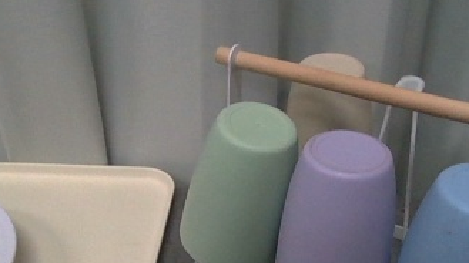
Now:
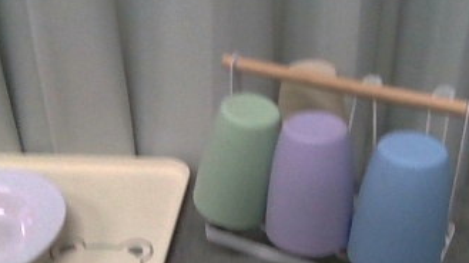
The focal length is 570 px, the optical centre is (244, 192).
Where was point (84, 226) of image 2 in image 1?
[41, 261]
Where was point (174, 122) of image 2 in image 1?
[154, 125]
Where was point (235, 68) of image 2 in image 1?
[234, 64]
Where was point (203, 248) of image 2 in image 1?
out of view
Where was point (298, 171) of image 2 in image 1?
[324, 214]
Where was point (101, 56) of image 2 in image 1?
[61, 43]
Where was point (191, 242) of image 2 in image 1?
out of view
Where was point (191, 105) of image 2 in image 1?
[176, 105]
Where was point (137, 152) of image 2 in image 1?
[110, 159]
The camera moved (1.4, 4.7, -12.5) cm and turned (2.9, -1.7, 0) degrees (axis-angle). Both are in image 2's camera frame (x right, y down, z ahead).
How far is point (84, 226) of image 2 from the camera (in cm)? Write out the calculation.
Same point in image 1: (41, 261)
Lens distortion: small
With the camera's turn undone = (41, 261) rotated by (-2.9, 1.7, 0) degrees = (58, 290)
Shift in y = 290 - 226 = 64 px
Pixels from centre = 290 - 192 = 98 px
Depth = (focal length * move down - pixels from centre * move ahead) / shift = (570 * 4.7 - 98 * (-12.5)) / 64 = (2679 - (-1225)) / 64 = 3904 / 64 = 61.0 cm
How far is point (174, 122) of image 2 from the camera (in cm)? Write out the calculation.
Same point in image 1: (154, 125)
Lens distortion: small
With the camera's turn undone = (154, 125) rotated by (-2.9, 1.7, 0) degrees = (172, 154)
Shift in y = 154 - 122 = 32 px
Pixels from centre = 154 - 192 = -38 px
Depth = (focal length * move down - pixels from centre * move ahead) / shift = (570 * 4.7 - (-38) * (-12.5)) / 32 = (2679 - 475) / 32 = 2204 / 32 = 68.9 cm
